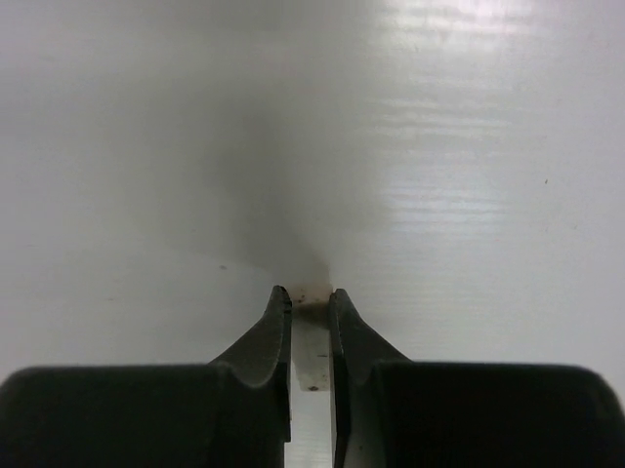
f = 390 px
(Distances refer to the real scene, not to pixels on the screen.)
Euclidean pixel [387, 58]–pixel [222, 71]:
51 mm
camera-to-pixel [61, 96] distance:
124 mm
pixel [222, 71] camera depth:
119 mm
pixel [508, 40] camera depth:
113 mm
